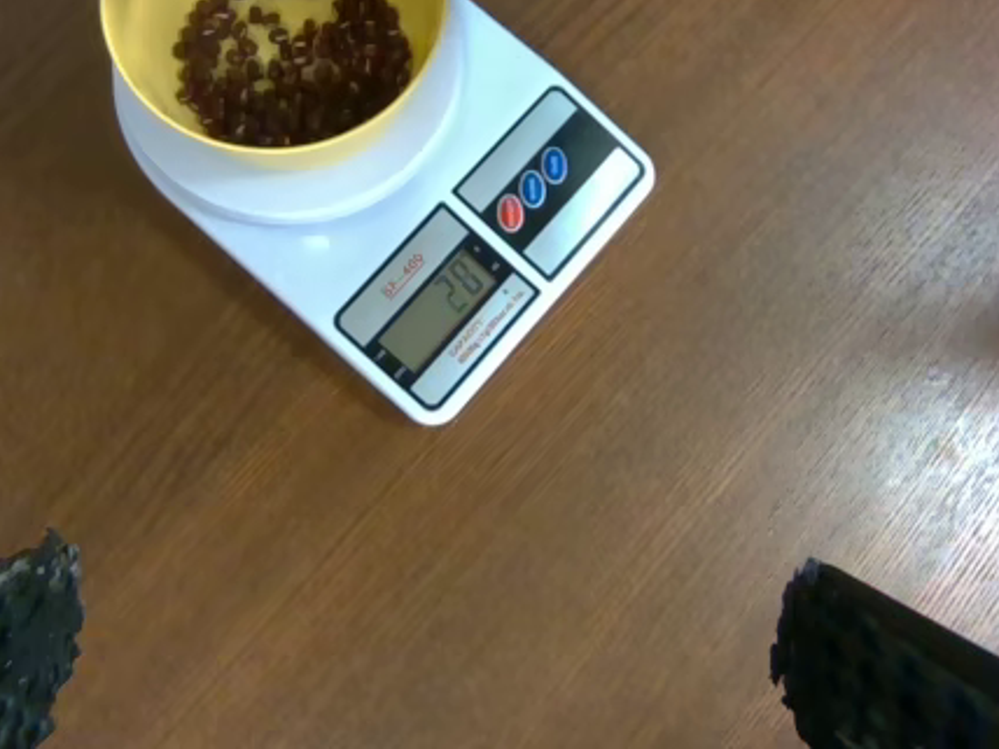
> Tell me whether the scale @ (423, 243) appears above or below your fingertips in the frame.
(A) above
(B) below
A
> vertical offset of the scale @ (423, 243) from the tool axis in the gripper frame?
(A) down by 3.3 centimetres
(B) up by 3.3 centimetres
A
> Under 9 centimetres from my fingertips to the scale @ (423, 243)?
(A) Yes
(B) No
B
